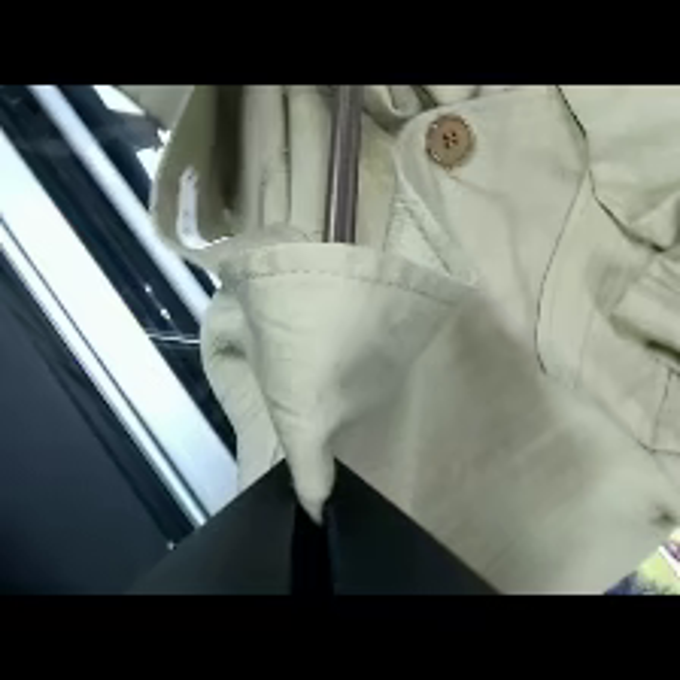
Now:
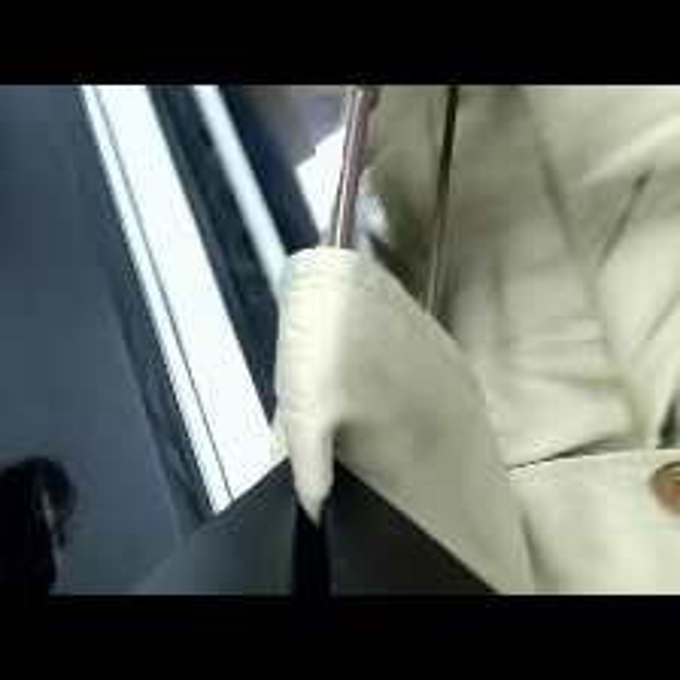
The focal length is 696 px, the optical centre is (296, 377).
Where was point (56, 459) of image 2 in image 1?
out of view
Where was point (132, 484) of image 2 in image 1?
out of view
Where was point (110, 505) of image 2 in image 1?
out of view
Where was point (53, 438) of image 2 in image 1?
out of view
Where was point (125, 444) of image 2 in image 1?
out of view
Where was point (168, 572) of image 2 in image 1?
on the gripper
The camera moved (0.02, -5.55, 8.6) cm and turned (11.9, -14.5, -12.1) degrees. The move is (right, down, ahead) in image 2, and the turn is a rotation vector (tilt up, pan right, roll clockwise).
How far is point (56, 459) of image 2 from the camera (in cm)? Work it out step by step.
Match in image 1: out of view, so can't triangulate
Estimated depth: about 37.8 cm
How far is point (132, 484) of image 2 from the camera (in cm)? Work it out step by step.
Match in image 1: out of view, so can't triangulate
Estimated depth: about 35.6 cm
